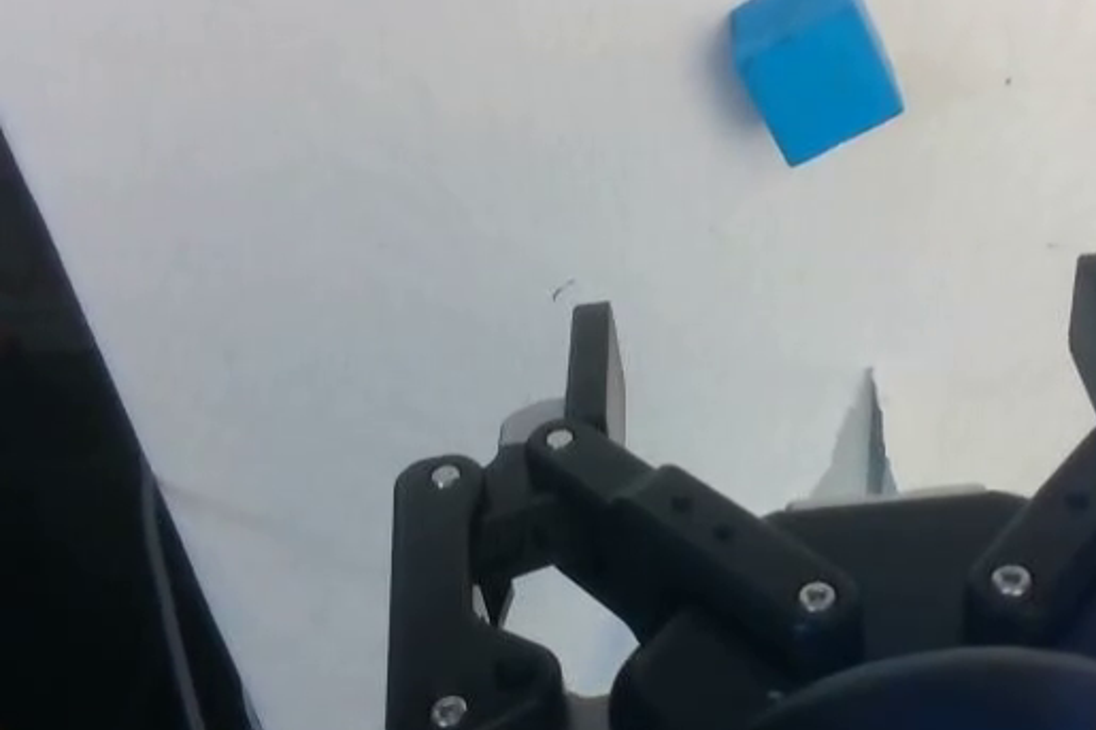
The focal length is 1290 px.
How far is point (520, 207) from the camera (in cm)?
58.3
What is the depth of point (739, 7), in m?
0.518
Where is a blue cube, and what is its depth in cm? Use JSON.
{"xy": [816, 69], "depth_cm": 48.1}
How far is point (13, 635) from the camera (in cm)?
128.1
